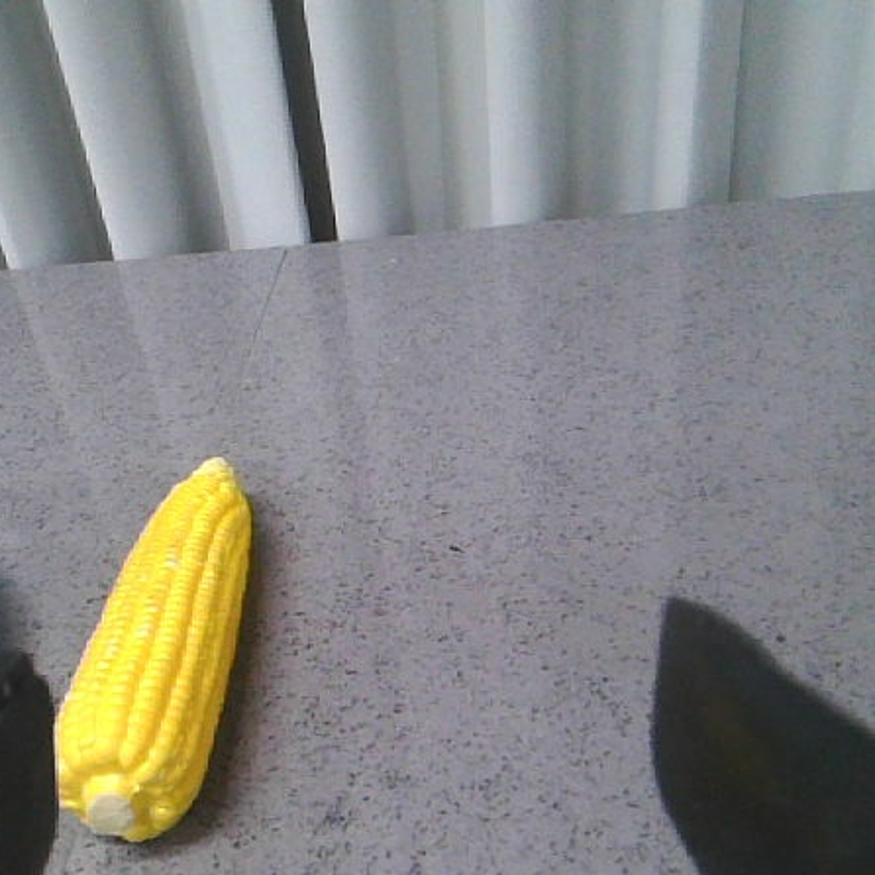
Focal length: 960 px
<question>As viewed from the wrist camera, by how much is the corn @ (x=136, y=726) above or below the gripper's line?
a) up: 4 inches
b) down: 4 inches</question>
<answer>b</answer>
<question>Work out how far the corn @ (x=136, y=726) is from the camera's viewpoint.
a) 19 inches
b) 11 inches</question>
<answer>b</answer>
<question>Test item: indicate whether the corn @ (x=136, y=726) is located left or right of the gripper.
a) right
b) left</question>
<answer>b</answer>
